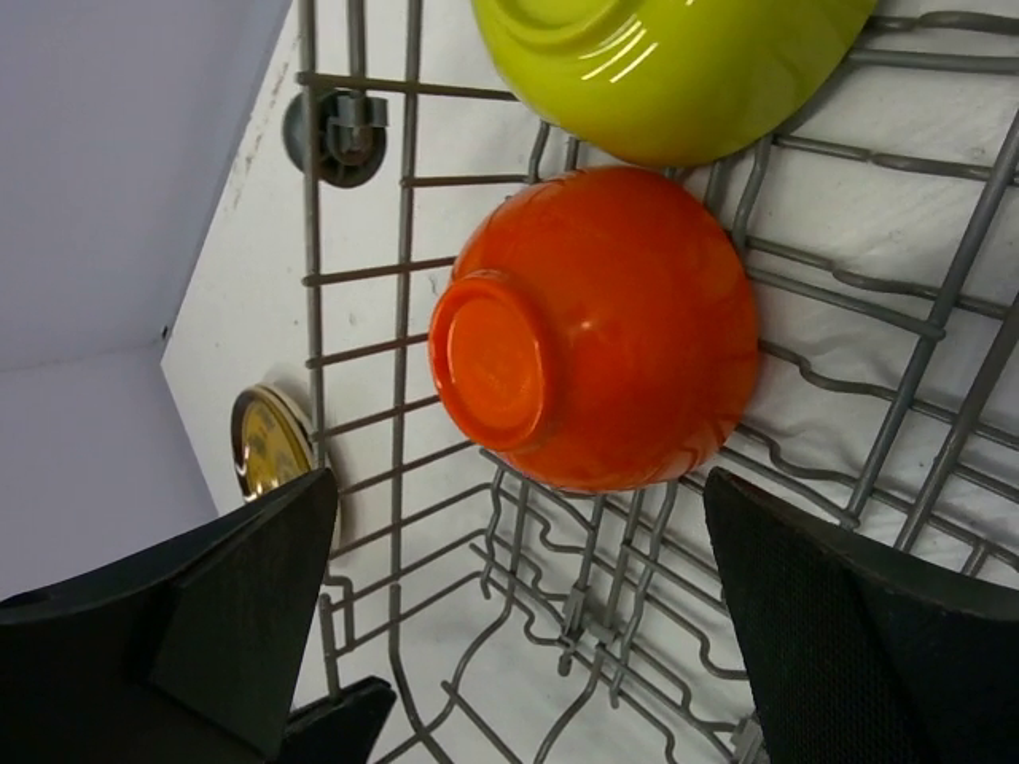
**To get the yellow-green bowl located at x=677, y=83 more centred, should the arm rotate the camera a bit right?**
yes

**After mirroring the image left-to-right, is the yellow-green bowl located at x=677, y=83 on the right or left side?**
left

